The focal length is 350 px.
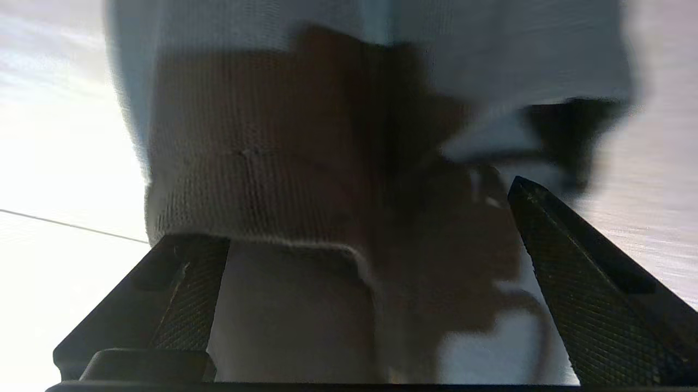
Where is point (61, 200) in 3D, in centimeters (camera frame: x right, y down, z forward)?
(-12.6, 0.2, 15.2)

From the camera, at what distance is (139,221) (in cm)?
15.5

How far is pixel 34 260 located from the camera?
154 millimetres

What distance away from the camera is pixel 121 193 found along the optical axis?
0.503ft

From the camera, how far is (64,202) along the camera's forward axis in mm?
152

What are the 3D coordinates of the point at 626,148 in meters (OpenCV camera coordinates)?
(0.127, -0.022, 0.159)

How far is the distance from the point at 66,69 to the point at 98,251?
0.08 meters

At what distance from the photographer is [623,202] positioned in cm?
16.3

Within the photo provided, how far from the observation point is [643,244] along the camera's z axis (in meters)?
0.17

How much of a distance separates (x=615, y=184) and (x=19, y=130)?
0.874 ft

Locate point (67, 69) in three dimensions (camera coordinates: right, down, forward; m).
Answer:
(-0.120, -0.053, 0.148)

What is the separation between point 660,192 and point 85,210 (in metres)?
0.26

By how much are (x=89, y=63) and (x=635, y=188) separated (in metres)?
0.25

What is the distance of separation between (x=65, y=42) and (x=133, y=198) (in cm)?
7.0

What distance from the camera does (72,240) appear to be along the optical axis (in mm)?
154

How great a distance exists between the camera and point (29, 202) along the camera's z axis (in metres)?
0.15

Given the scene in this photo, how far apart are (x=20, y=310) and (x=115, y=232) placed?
0.06 meters

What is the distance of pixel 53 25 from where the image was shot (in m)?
0.15
